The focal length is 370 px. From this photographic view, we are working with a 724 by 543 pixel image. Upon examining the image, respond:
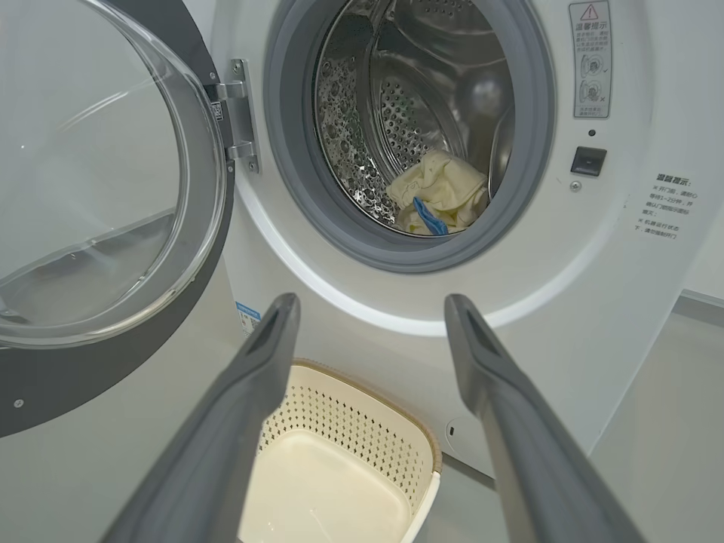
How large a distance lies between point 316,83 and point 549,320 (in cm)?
39.3

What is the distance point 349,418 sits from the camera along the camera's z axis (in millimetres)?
515

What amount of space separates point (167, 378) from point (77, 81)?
1.692 feet

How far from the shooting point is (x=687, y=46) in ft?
0.755

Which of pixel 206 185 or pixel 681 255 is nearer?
pixel 681 255

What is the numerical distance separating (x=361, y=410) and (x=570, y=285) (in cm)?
31.3

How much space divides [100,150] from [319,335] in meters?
0.349

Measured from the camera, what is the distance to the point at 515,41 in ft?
0.957

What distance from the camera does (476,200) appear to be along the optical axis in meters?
0.521

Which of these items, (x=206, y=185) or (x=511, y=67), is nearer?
(x=511, y=67)

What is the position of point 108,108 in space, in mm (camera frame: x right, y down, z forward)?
(-248, -159, 359)

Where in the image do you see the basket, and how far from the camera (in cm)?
(358, 421), 50.8 cm

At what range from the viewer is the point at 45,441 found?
0.540 m

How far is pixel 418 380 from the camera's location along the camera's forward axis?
479 mm

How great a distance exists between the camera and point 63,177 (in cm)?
34.1

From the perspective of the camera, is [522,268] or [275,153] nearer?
[522,268]

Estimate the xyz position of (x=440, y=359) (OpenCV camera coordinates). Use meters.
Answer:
(0.097, 0.109, 0.442)

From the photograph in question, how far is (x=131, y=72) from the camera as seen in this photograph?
0.366 m
